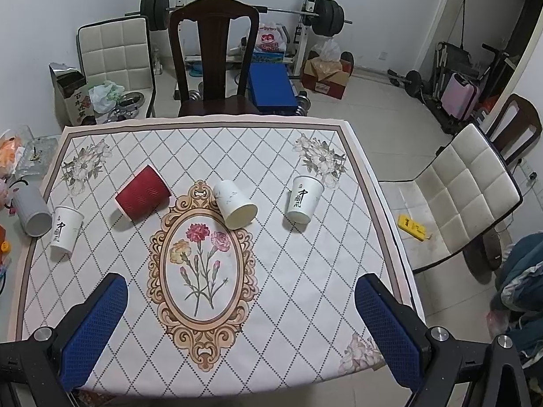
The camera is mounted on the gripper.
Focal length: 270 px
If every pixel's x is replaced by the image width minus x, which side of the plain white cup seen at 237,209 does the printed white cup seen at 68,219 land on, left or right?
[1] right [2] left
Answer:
1
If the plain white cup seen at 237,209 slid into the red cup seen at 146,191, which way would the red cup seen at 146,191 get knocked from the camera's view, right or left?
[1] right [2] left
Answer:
2
